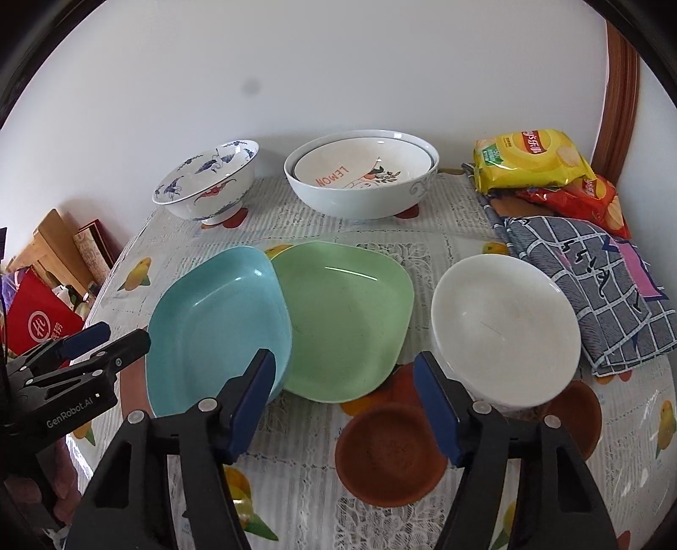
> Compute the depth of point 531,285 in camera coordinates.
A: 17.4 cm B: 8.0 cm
A
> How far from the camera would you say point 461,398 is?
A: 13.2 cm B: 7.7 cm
B
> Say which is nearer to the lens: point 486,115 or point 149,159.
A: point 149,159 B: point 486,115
B
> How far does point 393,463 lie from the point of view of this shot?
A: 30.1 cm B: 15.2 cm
B
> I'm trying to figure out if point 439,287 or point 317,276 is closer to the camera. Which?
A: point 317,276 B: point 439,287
B
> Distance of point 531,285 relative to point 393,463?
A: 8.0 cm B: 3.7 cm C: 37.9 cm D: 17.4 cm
D
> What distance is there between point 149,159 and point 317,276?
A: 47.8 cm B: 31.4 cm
A
